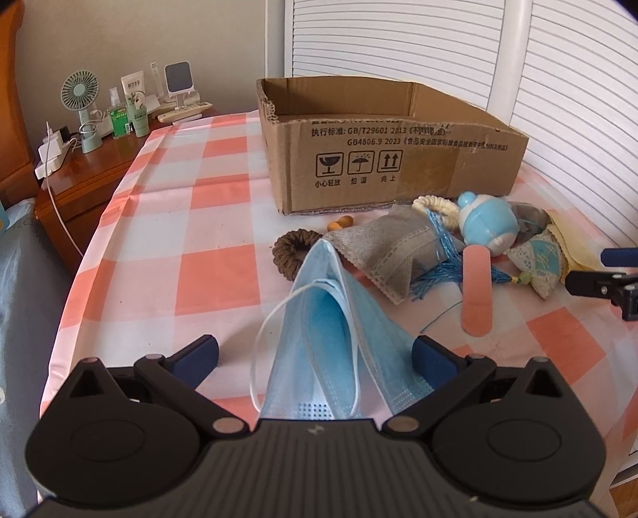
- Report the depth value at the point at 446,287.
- Looking through the camera, the point at 446,287 is about 0.180m away.
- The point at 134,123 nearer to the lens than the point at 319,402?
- No
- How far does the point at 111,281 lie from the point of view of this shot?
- The distance from the camera to the point at 111,281 is 0.175m.
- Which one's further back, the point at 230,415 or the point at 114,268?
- Seen from the camera, of the point at 230,415 and the point at 114,268 the further one is the point at 114,268.
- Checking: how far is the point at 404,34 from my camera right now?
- The point at 404,34 is at a depth of 0.487m.
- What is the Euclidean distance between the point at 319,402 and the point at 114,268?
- Taking depth into account, the point at 319,402 and the point at 114,268 are 0.173m apart.
